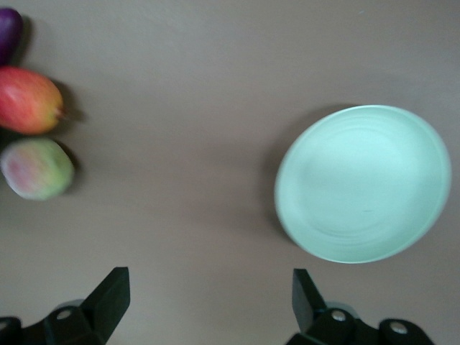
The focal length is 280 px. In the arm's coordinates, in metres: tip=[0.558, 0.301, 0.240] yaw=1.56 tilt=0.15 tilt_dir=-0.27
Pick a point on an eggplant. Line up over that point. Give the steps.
Eggplant: at (11, 23)
Going straight down, the gripper lands at: (229, 171)
Error right in the image ≈ -0.257 m
Error up in the image ≈ 0.189 m
Image right, in the arm's axes = (cos(yaw), sin(yaw)) = (cos(1.56), sin(1.56)) = (0.011, 1.000)
Image up, in the arm's axes = (-sin(yaw), cos(yaw)) = (-1.000, 0.011)
Move = error right × image right + error up × image up = -0.257 × (0.011, 1.000) + 0.189 × (-1.000, 0.011) = (-0.192, -0.255) m
Goal = tip + move = (0.558, 0.301) + (-0.192, -0.255) = (0.366, 0.046) m
Length of the move = √((-0.192)² + (-0.255)²) = 0.319 m
Lined up before moving (within 0.02 m)? 0.319 ≥ 0.02, so no
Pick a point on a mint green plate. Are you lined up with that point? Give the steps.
Mint green plate: at (363, 183)
Going straight down, the gripper lands at: (229, 171)
Error right in the image ≈ 0.187 m
Error up in the image ≈ -0.016 m
Image right, in the arm's axes = (cos(yaw), sin(yaw)) = (cos(1.56), sin(1.56)) = (0.011, 1.000)
Image up, in the arm's axes = (-sin(yaw), cos(yaw)) = (-1.000, 0.011)
Move = error right × image right + error up × image up = 0.187 × (0.011, 1.000) + (-0.016) × (-1.000, 0.011) = (0.018, 0.187) m
Goal = tip + move = (0.558, 0.301) + (0.018, 0.187) = (0.576, 0.488) m
Length of the move = √(0.018² + 0.187²) = 0.188 m
Lined up (within 0.02 m)? 0.188 ≥ 0.02, so no
